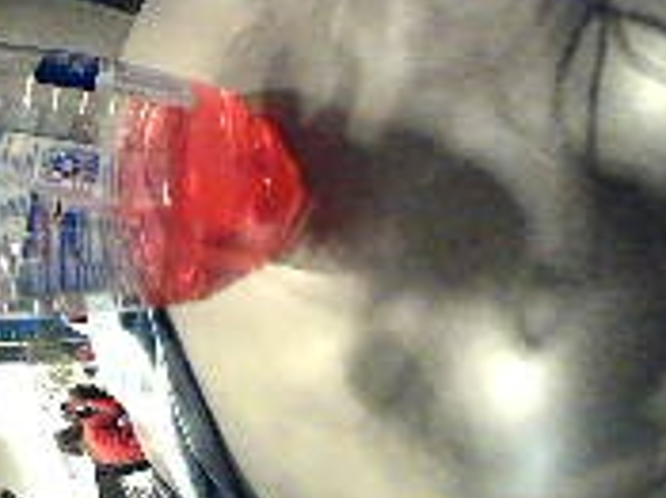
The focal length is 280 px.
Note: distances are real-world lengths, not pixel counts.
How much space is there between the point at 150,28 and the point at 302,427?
0.537m

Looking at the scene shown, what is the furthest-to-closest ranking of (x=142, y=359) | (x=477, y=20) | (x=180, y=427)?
(x=142, y=359)
(x=180, y=427)
(x=477, y=20)

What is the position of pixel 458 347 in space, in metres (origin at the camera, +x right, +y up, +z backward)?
(0.033, -0.027, -0.072)

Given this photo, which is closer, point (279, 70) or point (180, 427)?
point (279, 70)

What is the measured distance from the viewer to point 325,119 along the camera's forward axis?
96 mm

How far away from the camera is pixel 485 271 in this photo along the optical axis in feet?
0.216

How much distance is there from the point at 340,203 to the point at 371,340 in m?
0.045

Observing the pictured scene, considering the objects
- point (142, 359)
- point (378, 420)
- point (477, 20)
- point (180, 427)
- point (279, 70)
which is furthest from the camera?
point (142, 359)

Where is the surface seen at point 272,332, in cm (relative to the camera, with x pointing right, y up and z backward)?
(-2.6, -3.7, -12.4)

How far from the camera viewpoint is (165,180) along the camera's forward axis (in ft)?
0.209

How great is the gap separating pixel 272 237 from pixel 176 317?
15.5 cm

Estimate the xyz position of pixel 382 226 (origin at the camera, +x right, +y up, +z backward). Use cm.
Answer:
(1.5, 0.7, -8.4)

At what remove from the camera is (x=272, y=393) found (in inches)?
5.08

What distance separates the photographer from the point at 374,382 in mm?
90

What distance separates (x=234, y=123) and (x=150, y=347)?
20.8 cm

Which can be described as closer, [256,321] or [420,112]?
[420,112]

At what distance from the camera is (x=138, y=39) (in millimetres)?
374

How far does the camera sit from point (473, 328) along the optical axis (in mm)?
69

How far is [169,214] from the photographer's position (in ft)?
0.213

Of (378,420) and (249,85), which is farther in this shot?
(249,85)

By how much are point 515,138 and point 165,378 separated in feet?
0.789

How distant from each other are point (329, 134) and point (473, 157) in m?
0.051

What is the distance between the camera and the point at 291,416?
121 millimetres
